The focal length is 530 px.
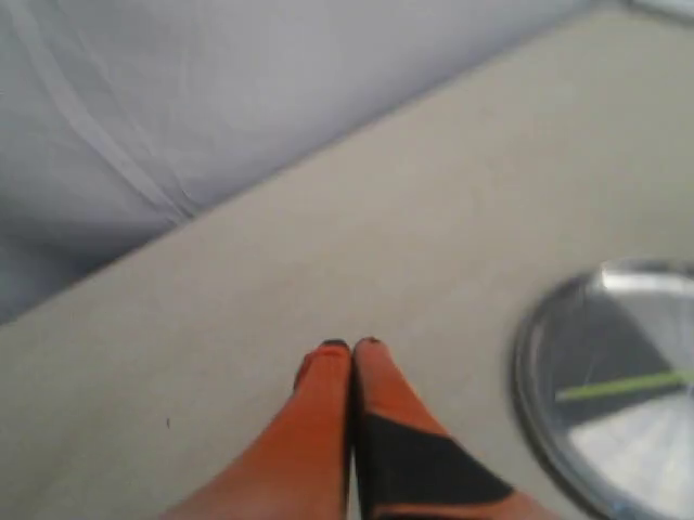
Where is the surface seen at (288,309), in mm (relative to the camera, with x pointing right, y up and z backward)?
(-56, -74, -533)

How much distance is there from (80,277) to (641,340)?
0.625 meters

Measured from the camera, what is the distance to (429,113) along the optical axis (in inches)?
27.99

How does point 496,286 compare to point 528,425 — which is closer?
point 528,425

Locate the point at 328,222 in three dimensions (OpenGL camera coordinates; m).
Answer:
(-0.019, 0.015, -0.605)

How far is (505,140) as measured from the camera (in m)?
0.650

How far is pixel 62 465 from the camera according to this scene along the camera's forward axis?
1.528 ft

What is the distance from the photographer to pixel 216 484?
2.59 inches

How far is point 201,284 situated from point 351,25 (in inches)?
14.26

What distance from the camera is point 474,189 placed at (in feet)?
1.978

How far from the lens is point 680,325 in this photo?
0.454m

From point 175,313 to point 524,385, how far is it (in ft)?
1.130

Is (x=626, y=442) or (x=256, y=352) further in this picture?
(x=256, y=352)

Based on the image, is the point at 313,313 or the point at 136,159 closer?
the point at 313,313

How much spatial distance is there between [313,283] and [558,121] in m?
0.364

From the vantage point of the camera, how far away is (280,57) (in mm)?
634

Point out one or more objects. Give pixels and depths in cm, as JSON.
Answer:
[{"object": "plate", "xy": [529, 367], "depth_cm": 44.7}, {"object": "green stick", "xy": [622, 385], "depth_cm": 42.9}]

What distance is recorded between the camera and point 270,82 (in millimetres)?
648
